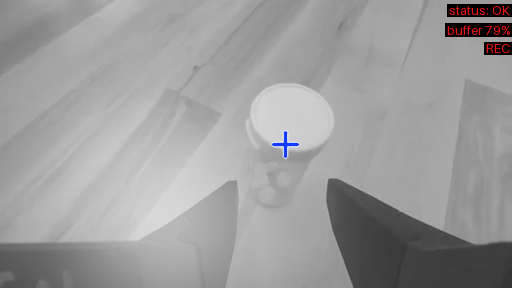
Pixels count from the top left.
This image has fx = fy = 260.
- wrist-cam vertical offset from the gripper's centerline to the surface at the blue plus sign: Up: 3.0 centimeters.
